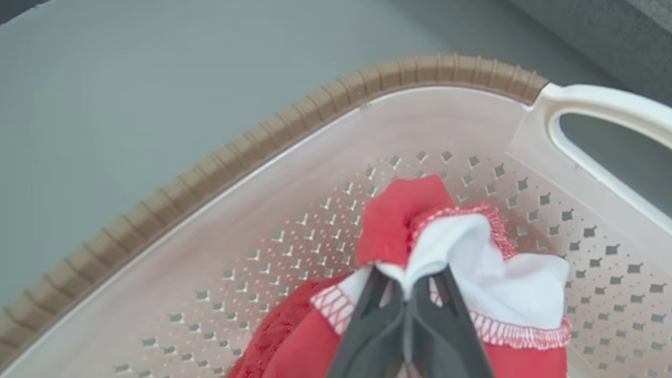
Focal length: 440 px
The estimated depth of the basket at (208,191) from the camera is 6 in.
For point (516,144) versus point (230,328), the deeper object is point (230,328).
Of point (76,194) and point (156,336), the lower depth value goes to point (156,336).
The scene depth at point (396,34) is 15 in.
Of point (667,52) and point (131,145), the lower depth value goes to point (667,52).
The vector from point (230,328) to the basket at (208,191) has a length of 3 in.
